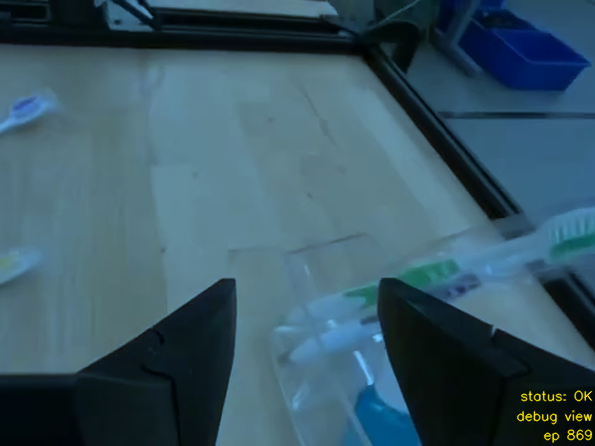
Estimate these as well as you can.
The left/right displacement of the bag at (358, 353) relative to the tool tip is 0.048 m to the right.
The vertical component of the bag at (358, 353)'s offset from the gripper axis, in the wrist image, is 0.113 m down.
